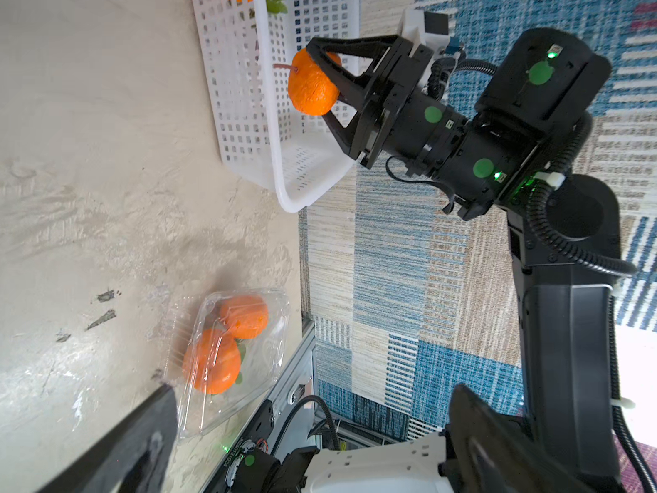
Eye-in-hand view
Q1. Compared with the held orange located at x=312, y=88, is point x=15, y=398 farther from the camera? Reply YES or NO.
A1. NO.

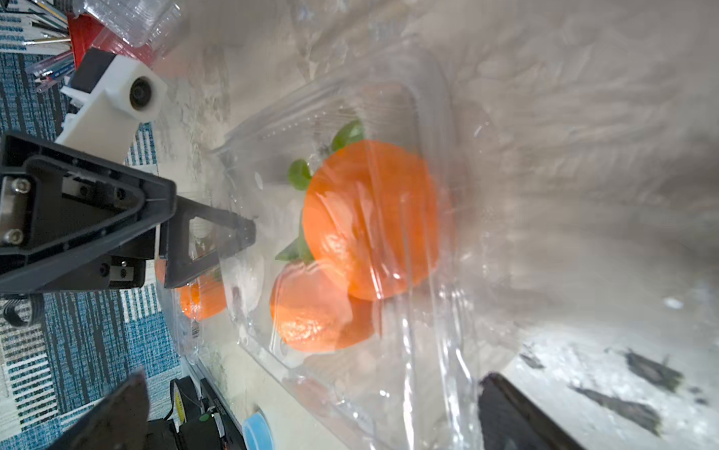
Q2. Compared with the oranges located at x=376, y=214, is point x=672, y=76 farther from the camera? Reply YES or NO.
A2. NO.

